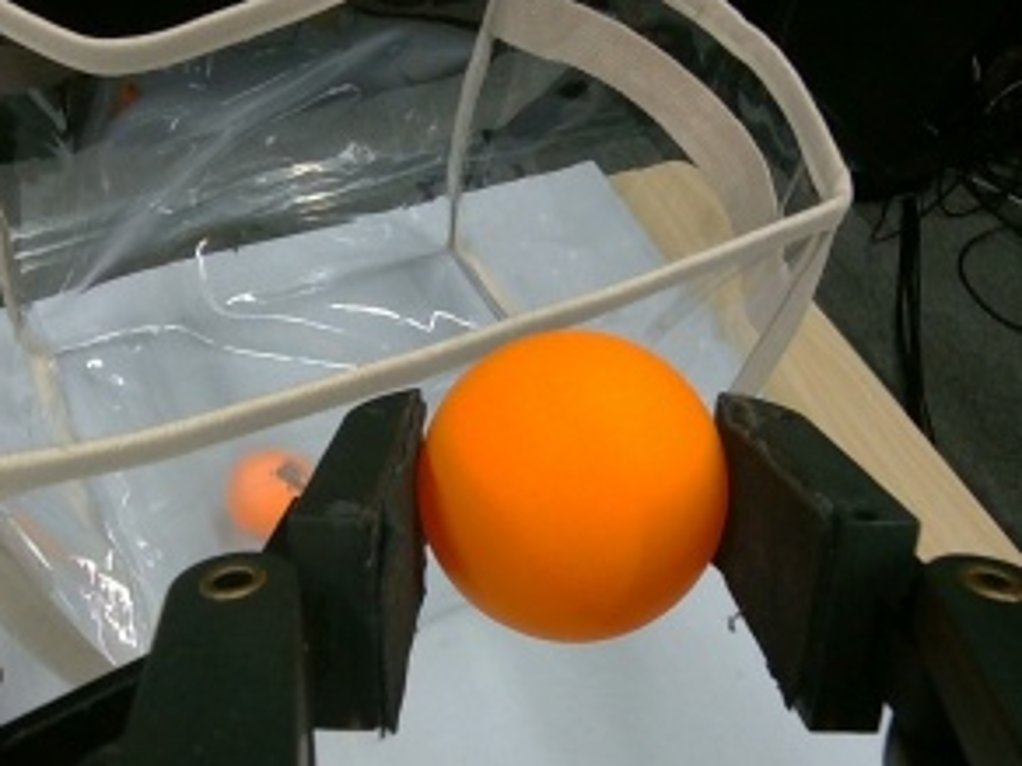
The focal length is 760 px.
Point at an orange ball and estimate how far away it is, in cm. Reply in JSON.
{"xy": [274, 470], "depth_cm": 33.3}
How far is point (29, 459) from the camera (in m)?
0.133
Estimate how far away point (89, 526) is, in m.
0.342
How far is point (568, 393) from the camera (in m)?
0.084
